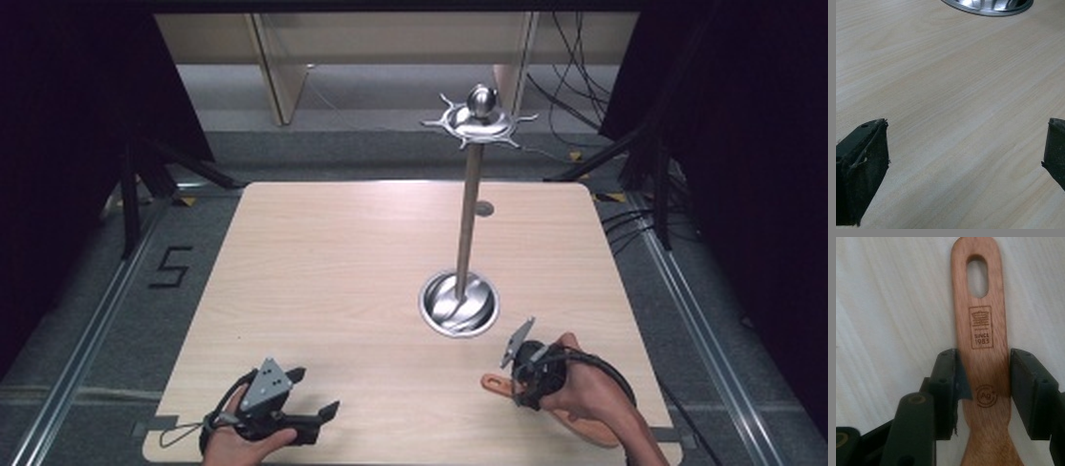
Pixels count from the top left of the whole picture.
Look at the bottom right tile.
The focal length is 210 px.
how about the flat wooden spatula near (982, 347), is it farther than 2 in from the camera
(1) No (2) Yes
(2)
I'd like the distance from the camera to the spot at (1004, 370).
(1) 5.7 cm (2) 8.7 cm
(2)
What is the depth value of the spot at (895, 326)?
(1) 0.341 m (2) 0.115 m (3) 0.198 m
(2)
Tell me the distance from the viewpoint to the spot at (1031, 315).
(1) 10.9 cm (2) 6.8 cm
(1)
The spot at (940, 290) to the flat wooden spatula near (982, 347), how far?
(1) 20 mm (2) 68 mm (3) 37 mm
(3)
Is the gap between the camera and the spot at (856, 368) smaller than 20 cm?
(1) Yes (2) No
(1)
